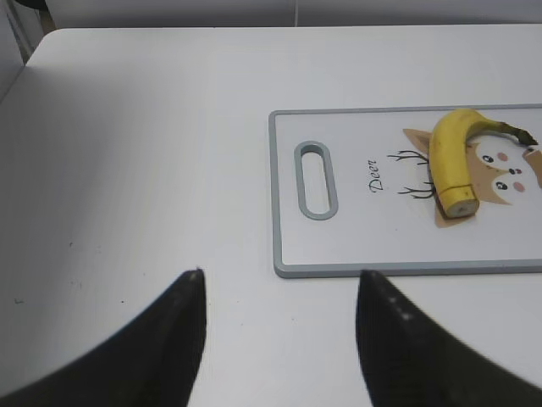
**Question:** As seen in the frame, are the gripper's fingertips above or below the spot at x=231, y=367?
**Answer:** above

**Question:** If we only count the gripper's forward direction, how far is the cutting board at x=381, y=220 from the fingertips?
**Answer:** 27 cm

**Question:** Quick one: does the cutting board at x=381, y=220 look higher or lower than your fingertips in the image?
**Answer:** higher

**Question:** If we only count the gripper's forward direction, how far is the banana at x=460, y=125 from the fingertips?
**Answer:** 35 cm

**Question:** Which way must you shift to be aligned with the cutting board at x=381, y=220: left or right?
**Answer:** right

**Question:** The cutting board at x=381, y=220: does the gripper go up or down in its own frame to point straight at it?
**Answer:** down

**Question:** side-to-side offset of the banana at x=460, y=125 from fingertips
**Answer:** 20 cm to the right

